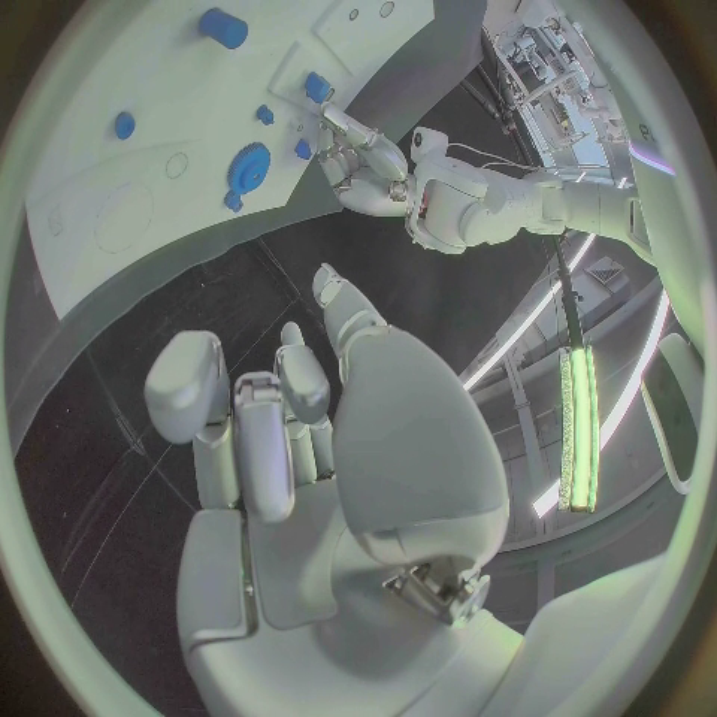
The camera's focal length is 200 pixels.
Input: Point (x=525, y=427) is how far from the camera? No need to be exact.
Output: 182cm
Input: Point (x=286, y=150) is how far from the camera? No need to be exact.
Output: 23cm
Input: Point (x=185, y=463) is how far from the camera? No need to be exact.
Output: 51cm
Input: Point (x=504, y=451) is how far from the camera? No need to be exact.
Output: 228cm
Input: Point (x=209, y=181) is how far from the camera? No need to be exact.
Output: 17cm
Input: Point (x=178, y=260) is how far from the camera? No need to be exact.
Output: 21cm
